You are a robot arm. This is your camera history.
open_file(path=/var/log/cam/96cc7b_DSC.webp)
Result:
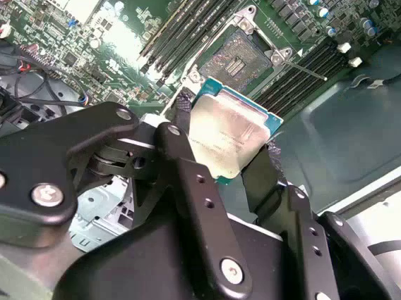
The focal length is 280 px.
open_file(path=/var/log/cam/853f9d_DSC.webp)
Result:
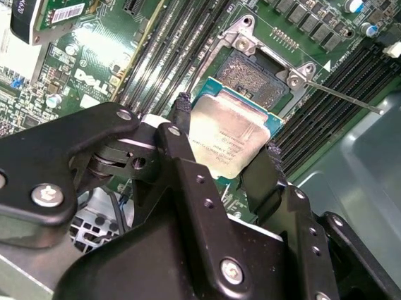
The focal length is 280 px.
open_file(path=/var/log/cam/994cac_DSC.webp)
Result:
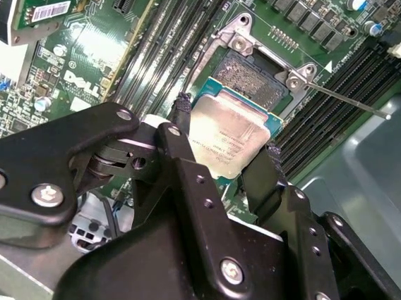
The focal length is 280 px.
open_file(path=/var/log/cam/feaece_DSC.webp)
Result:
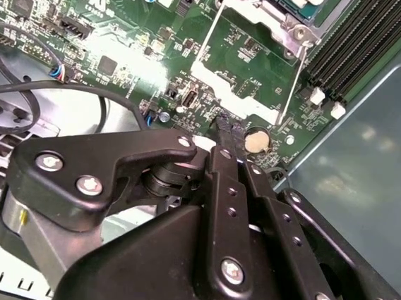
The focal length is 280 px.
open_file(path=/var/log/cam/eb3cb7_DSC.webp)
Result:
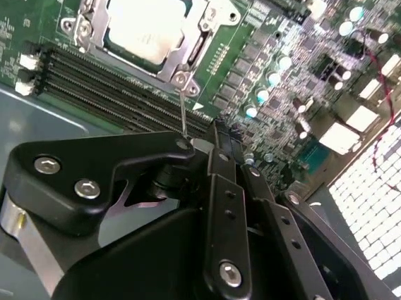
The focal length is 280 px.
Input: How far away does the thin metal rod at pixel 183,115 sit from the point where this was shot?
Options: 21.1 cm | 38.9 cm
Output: 21.1 cm
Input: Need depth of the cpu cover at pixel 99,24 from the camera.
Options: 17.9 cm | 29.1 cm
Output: 17.9 cm
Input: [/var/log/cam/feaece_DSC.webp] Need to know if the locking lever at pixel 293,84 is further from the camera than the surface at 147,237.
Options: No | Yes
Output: Yes
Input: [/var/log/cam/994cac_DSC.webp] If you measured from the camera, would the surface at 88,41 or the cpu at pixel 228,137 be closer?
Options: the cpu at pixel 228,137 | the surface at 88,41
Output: the cpu at pixel 228,137
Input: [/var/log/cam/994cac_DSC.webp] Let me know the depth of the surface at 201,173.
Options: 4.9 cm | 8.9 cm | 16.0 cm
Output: 8.9 cm
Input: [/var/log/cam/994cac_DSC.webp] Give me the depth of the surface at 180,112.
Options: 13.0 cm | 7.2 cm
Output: 13.0 cm
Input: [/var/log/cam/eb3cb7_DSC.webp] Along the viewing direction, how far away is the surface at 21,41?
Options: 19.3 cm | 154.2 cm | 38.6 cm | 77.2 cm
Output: 19.3 cm
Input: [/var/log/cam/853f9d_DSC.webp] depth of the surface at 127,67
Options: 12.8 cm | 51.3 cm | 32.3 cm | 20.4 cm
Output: 20.4 cm
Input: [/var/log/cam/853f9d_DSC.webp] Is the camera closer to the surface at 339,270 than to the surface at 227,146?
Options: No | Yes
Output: Yes
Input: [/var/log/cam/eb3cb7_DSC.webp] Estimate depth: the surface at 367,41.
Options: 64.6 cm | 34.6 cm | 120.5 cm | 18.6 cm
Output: 18.6 cm
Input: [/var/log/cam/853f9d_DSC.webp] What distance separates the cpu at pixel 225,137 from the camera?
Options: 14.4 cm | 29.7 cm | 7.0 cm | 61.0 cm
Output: 14.4 cm
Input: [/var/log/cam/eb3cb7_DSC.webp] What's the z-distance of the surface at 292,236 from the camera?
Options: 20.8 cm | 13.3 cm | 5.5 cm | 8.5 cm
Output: 8.5 cm
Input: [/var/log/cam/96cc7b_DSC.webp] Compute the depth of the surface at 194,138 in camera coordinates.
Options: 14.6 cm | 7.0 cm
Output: 14.6 cm
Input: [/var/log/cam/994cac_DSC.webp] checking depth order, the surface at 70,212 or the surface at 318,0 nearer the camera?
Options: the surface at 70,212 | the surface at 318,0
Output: the surface at 70,212
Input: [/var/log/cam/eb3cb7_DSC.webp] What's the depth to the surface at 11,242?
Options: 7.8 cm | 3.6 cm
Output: 7.8 cm
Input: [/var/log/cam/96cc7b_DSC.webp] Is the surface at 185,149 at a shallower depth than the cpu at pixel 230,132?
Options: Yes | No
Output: Yes
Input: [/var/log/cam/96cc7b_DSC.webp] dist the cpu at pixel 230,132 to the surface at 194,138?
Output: 1.9 cm.
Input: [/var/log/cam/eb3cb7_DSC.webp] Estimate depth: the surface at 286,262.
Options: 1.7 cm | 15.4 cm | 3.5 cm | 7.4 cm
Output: 7.4 cm
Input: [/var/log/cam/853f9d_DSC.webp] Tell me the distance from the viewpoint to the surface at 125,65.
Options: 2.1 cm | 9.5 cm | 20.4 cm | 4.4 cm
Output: 20.4 cm
